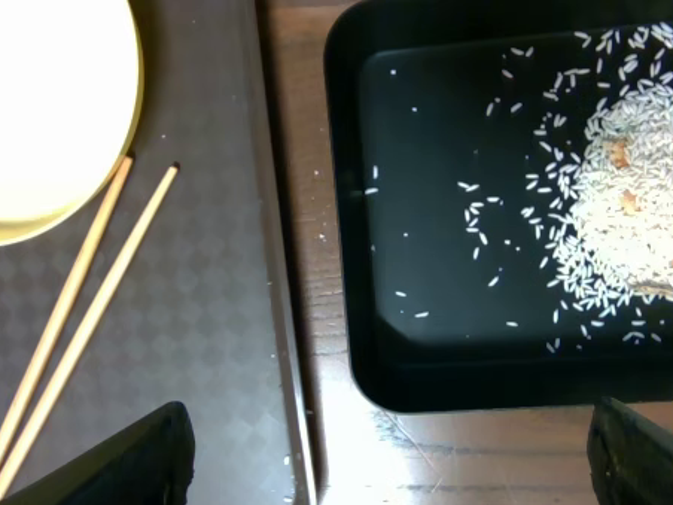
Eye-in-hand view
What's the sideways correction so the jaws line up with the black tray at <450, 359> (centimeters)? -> Roughly 3.7 centimeters right for the black tray at <450, 359>.
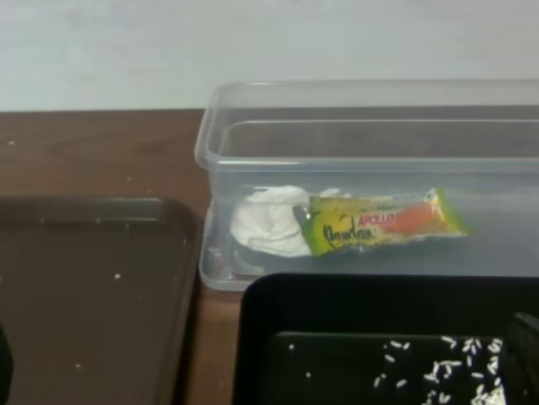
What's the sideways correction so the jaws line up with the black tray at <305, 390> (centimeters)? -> Roughly 3.3 centimeters right for the black tray at <305, 390>.
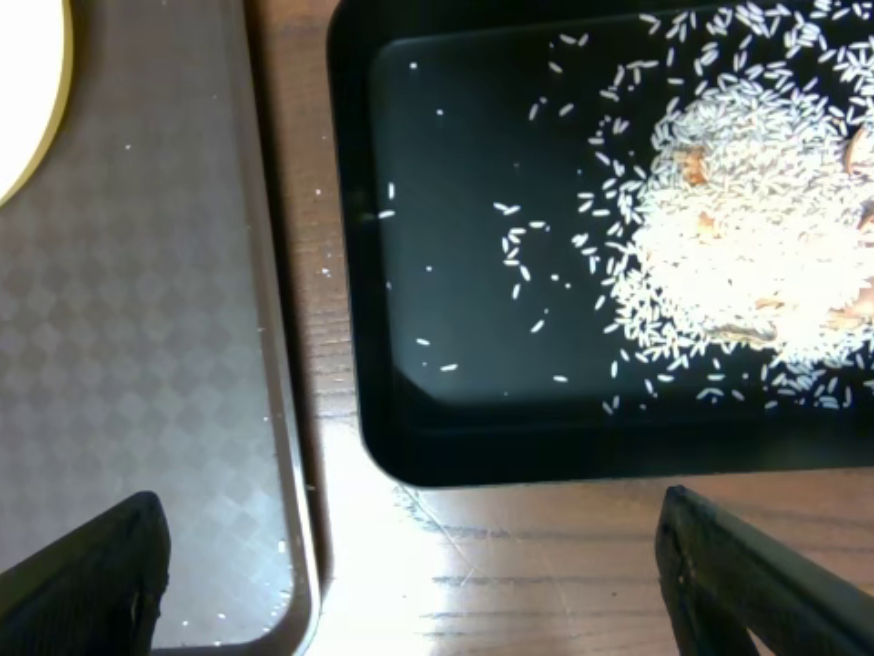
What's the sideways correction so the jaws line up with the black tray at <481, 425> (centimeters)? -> Roughly 3.5 centimeters right for the black tray at <481, 425>.
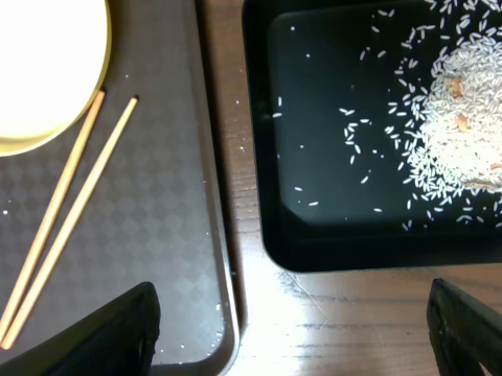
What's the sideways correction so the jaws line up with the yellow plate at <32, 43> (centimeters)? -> Roughly 19.2 centimeters left for the yellow plate at <32, 43>.
